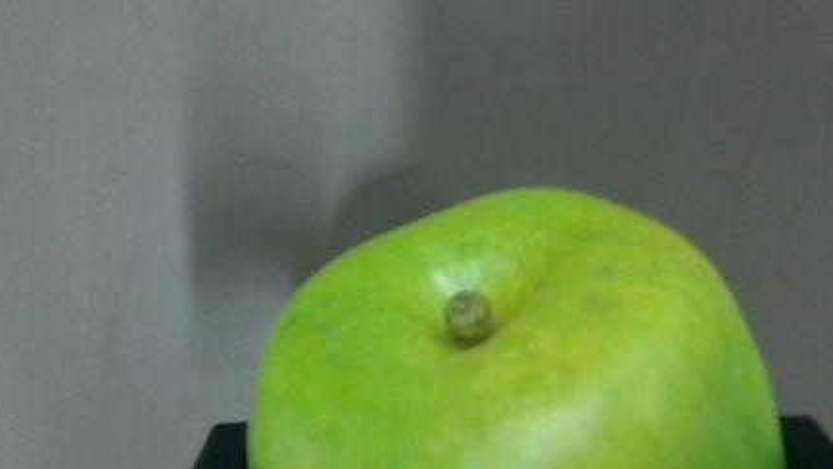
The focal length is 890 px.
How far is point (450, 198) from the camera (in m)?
0.20
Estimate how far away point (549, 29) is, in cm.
19.2
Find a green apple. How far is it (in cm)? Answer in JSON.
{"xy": [517, 391], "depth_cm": 12.5}
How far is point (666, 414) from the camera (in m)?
0.12
